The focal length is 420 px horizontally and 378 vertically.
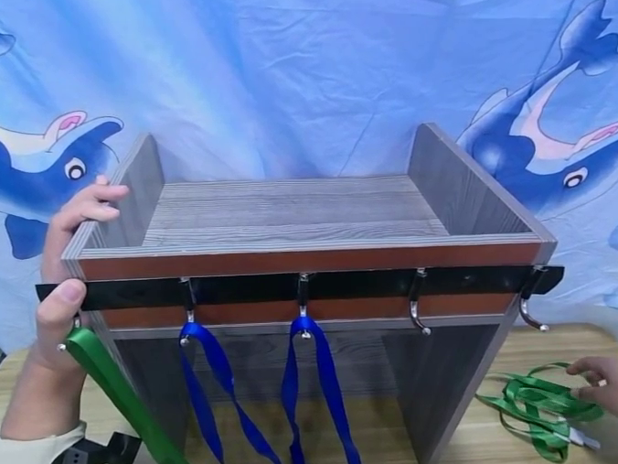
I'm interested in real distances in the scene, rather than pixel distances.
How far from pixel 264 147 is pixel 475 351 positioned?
0.335 meters

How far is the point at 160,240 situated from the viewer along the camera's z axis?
0.406 meters

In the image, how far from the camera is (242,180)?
0.527 m

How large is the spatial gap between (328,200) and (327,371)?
8.86 inches

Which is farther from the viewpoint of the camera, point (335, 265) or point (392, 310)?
point (392, 310)

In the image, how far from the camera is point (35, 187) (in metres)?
0.469

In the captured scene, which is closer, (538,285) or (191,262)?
(191,262)

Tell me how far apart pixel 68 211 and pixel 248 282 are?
0.139 meters

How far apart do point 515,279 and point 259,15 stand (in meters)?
0.340

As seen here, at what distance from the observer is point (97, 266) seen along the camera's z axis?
26.3cm

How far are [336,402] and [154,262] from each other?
19.9 cm

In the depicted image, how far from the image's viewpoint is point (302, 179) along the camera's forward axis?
53.6cm

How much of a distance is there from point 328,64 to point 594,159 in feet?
1.168

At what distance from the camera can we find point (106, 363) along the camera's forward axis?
11.40 inches

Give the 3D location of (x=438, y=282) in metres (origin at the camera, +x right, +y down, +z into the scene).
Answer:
(0.090, 0.039, 0.304)

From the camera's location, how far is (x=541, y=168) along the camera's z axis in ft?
1.810

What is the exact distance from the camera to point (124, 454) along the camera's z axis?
344mm

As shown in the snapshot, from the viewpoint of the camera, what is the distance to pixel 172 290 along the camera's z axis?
0.948 feet

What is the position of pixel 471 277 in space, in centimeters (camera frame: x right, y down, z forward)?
(11.3, 3.6, 30.7)

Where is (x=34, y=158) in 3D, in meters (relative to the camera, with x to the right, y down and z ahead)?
(-0.305, -0.092, 0.455)

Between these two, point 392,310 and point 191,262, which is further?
point 392,310
